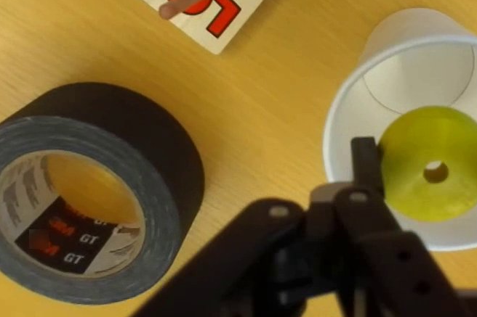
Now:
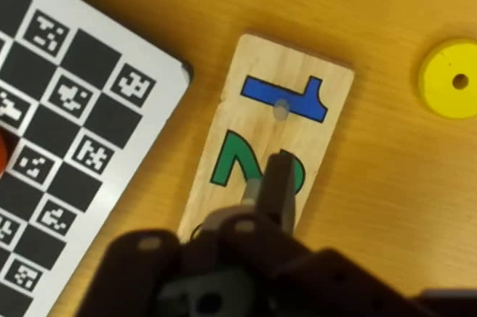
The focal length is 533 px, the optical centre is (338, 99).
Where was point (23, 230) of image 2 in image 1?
out of view
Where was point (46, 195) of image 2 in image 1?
out of view
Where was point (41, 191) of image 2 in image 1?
out of view
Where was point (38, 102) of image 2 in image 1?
out of view
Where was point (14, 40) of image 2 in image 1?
out of view
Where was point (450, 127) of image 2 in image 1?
out of view
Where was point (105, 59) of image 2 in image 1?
out of view
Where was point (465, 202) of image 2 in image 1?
out of view
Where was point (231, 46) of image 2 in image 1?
out of view
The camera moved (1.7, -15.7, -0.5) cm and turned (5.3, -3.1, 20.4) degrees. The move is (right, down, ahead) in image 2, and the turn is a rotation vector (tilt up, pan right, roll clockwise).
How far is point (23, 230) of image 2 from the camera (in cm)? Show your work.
In image 1: out of view, so can't triangulate
Depth ≈ 25.6 cm
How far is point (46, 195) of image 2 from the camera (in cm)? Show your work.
In image 1: out of view, so can't triangulate
Depth ≈ 24.9 cm
